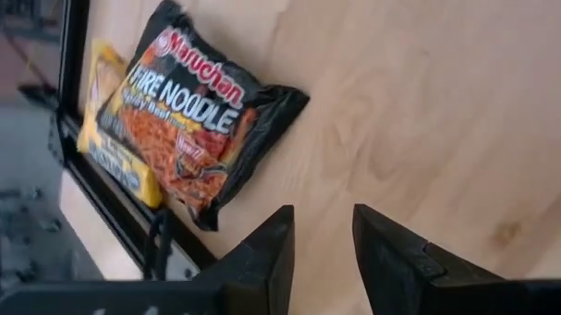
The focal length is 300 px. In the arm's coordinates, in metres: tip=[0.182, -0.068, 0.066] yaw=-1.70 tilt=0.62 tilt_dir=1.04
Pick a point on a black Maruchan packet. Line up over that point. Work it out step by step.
Black Maruchan packet: at (189, 115)
Going straight down, the gripper lands at: (389, 188)
Gap right in the picture ≈ -0.132 m
Gap up in the picture ≈ 0.045 m
Picture right, in the arm's axes = (cos(yaw), sin(yaw)) = (cos(-1.70), sin(-1.70)) = (-0.129, -0.992)
Picture up, in the arm's axes = (-sin(yaw), cos(yaw)) = (0.992, -0.129)
Move = gap right * picture right + gap up * picture up = -0.132 * (-0.129, -0.992) + 0.045 * (0.992, -0.129) = (0.062, 0.125) m
New position = tip + move = (0.182, -0.068) + (0.062, 0.125) = (0.244, 0.057) m
Distance to move = sqrt(0.062^2 + 0.125^2) = 0.140 m
Lined up already (within 0.02 m)? 0.140 >= 0.02, so no
